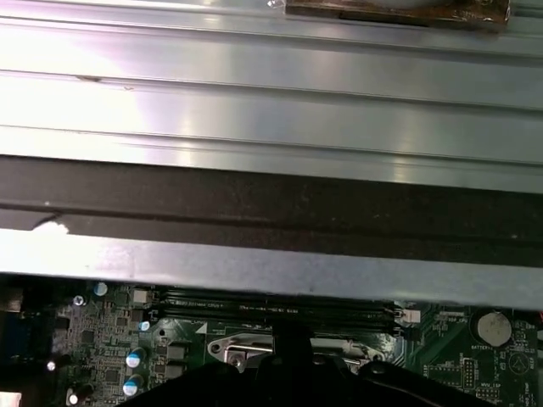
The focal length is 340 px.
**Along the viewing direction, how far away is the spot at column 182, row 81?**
Approximately 23.4 cm.

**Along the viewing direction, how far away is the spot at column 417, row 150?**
Approximately 23.0 cm.

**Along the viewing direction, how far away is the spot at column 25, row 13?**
Approximately 23.6 cm.

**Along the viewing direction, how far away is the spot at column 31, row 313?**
Approximately 19.2 cm.

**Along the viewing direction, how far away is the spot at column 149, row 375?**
Approximately 19.2 cm.

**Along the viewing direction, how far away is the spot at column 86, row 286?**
Approximately 19.6 cm.

